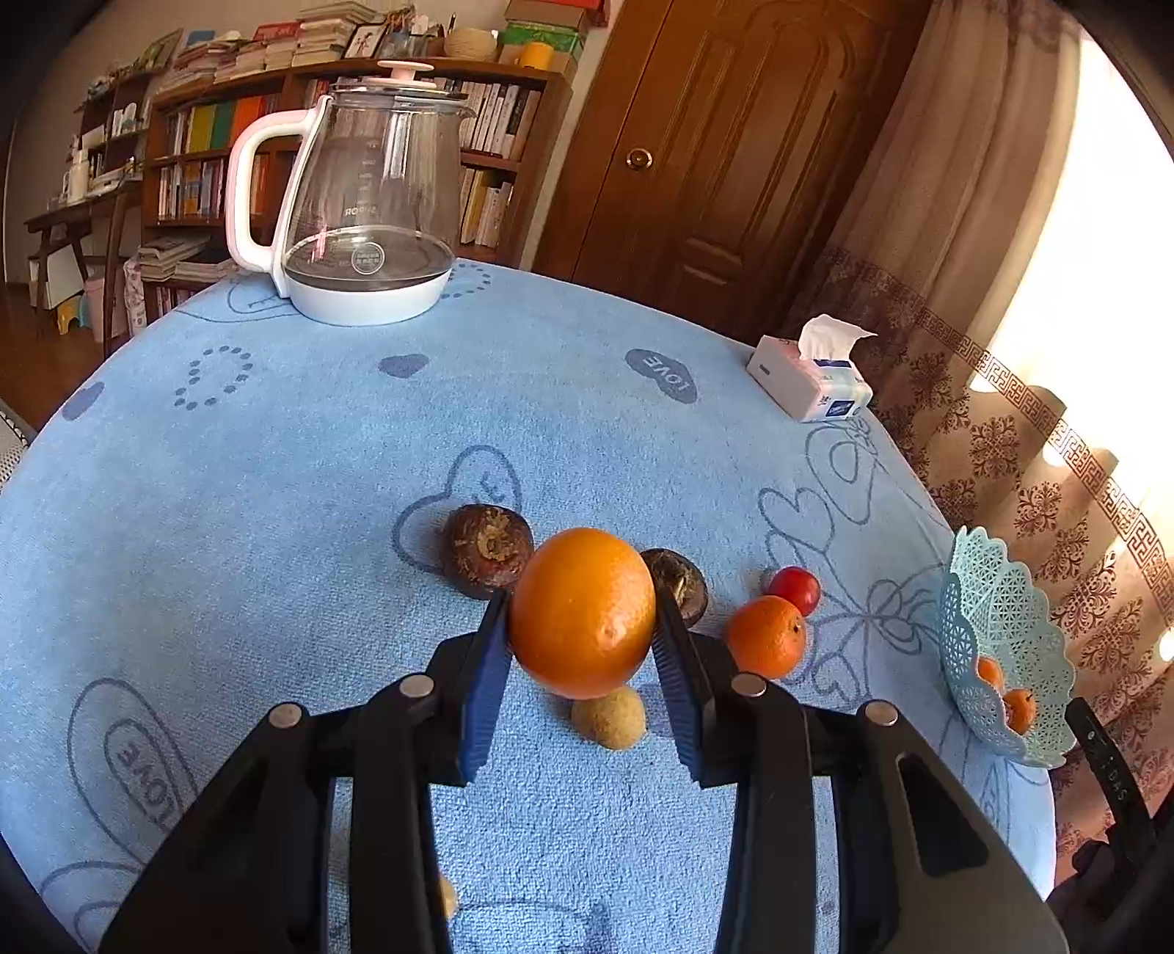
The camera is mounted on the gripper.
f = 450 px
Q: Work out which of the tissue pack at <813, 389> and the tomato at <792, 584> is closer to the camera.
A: tomato
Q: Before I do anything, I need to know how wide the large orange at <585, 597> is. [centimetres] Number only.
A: 3.5
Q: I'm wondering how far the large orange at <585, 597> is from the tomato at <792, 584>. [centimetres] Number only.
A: 16.2
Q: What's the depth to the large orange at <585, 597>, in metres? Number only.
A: 0.099
